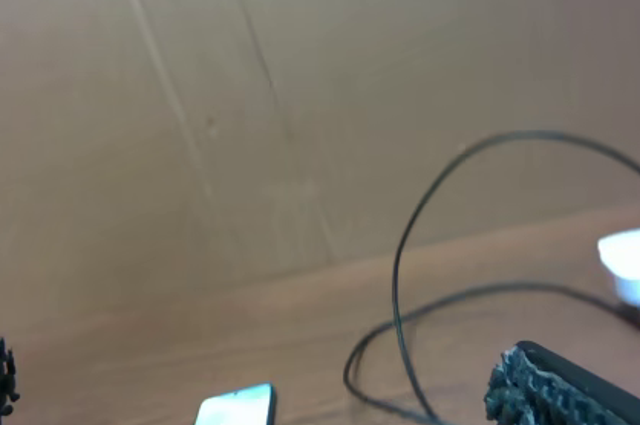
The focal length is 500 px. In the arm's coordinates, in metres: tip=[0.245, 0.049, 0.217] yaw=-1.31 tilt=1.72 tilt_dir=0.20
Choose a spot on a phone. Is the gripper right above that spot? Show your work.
Phone: at (233, 422)
Going straight down, the gripper lands: below the picture
Gap right in the picture ~ -0.118 m
Gap up in the picture ~ 0.275 m
Picture right, in the arm's axes = (cos(yaw), sin(yaw)) = (cos(-1.31), sin(-1.31)) = (0.258, -0.966)
Picture up, in the arm's axes = (-sin(yaw), cos(yaw)) = (0.966, 0.258)
Move = gap right * picture right + gap up * picture up = -0.118 * (0.258, -0.966) + 0.275 * (0.966, 0.258) = (0.235, 0.185) m
Goal = tip + move = (0.245, 0.049) + (0.235, 0.185) = (0.480, 0.234) m
Distance to move = sqrt(0.235**2 + 0.185**2) = 0.299 m
Lined up (within 0.02 m)? 0.299 >= 0.02, so no
